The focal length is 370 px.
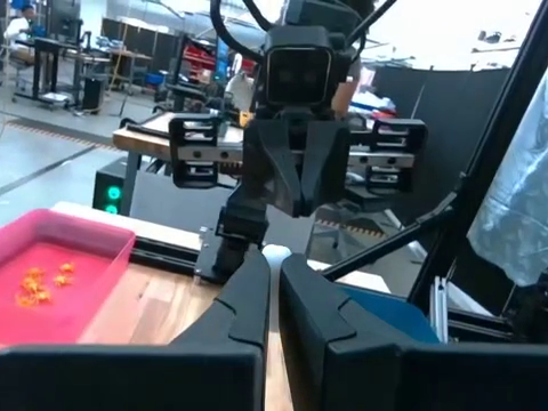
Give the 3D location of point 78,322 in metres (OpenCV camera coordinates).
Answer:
(-0.244, 0.146, 0.437)

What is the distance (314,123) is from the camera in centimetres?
25.5

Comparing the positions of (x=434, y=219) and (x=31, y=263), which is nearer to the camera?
(x=31, y=263)

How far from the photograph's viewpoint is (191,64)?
3879 mm

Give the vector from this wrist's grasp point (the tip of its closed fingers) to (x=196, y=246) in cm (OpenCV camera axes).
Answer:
(-16.4, 6.6, 66.0)

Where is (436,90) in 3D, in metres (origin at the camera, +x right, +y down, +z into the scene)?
(1.577, -1.121, 3.760)

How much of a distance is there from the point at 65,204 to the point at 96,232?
195mm

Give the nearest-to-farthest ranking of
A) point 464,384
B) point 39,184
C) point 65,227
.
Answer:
point 464,384
point 65,227
point 39,184

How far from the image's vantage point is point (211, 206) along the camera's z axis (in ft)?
5.248

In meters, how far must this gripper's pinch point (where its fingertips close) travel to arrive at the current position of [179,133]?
0.192

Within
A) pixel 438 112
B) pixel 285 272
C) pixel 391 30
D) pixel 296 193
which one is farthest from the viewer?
pixel 391 30

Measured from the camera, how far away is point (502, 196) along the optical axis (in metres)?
2.640

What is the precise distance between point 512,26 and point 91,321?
5122 mm

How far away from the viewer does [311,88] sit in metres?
0.273

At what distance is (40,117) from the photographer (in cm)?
451.2

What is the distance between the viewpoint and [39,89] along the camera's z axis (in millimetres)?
5018

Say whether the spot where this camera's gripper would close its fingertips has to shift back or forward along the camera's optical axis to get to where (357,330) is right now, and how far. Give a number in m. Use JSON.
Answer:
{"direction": "back", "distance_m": 0.046}

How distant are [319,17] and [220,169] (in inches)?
5.82

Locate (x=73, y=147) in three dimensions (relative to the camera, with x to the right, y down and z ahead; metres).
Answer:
(-2.184, -0.630, 3.837)

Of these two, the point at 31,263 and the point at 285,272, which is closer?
the point at 285,272

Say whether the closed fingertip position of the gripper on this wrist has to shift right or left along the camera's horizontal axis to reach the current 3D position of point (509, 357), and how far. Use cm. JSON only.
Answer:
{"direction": "right", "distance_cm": 2.3}

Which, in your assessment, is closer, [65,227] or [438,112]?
[65,227]

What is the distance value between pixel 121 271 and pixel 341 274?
0.388m

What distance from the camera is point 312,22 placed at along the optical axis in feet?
1.006

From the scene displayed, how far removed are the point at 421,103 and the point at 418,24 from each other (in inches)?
54.60

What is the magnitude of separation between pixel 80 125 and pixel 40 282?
4.840 meters

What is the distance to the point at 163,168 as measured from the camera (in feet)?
5.759
